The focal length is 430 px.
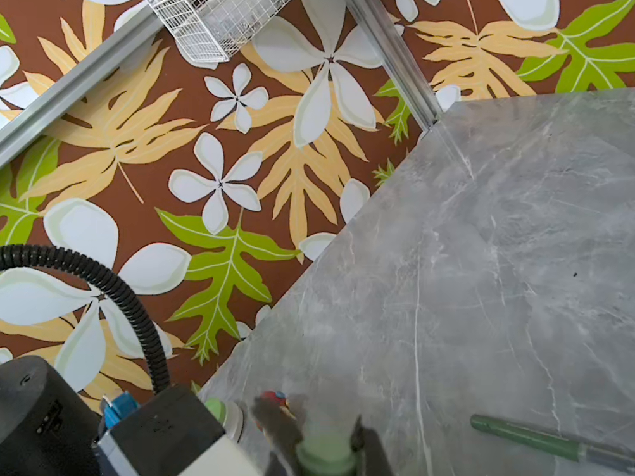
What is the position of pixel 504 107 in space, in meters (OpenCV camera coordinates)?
(0.279, -0.184, 0.629)

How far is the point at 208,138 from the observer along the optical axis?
2.140 feet

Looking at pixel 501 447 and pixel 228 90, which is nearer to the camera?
pixel 501 447

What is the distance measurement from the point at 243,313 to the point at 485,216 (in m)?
0.423

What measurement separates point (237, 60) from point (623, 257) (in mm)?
551

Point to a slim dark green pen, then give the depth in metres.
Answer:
[568, 447], 0.291 metres

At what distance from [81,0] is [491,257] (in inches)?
23.28

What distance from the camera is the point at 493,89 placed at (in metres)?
0.658

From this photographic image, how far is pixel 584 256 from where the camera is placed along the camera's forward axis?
38.4 centimetres

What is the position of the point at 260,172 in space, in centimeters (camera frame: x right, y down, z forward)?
(-9.3, -10.2, 69.8)

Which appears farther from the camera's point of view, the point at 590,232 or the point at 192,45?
the point at 192,45

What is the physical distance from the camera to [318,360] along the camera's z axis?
52.9cm

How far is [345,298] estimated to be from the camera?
0.575 meters

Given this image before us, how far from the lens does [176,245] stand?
26.07 inches

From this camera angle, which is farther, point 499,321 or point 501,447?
point 499,321

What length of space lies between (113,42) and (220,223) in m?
0.280

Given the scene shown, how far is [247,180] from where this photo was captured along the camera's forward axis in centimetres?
69.1

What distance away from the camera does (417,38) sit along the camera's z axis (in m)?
0.700
